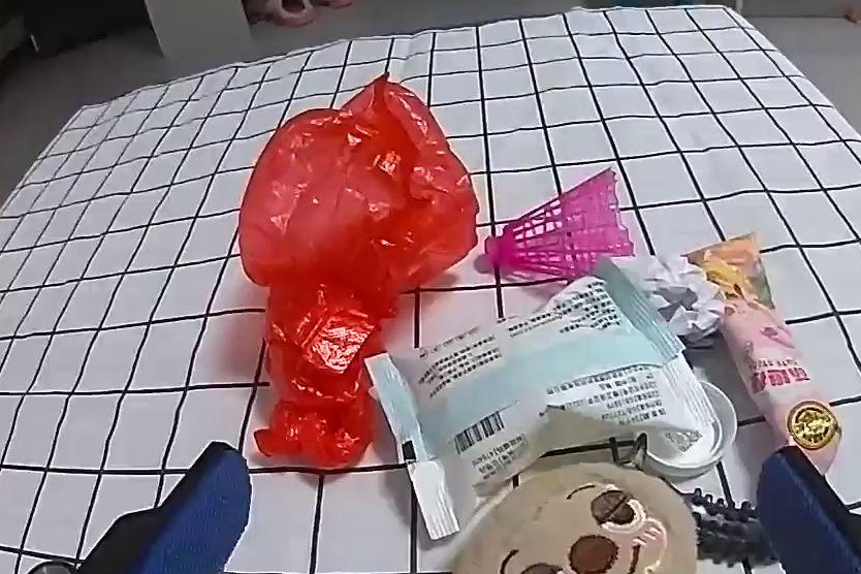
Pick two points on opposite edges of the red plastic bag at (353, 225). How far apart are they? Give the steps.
True size ~ 12.0 cm
Opposite edges: (273, 376), (420, 100)
Size in the image = sqrt((420 - 273)**2 + (376 - 100)**2) = 313 px
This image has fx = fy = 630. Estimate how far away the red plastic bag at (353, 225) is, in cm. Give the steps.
Distance from the camera = focal length * true size / size in the image = 630 * 12.0 / 313 = 24.2 cm
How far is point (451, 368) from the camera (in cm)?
22.3
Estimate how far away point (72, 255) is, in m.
0.36
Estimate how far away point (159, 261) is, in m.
0.35
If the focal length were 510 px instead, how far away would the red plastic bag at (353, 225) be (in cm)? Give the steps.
Distance from the camera = focal length * true size / size in the image = 510 * 12.0 / 313 = 19.6 cm
